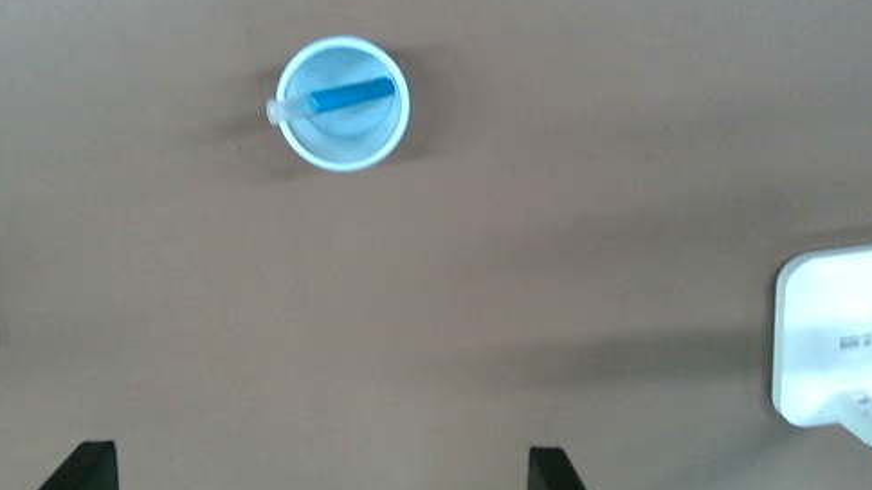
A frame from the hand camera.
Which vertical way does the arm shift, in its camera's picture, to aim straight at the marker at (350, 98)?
up
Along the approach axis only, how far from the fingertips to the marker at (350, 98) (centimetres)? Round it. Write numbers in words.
thirty-six centimetres
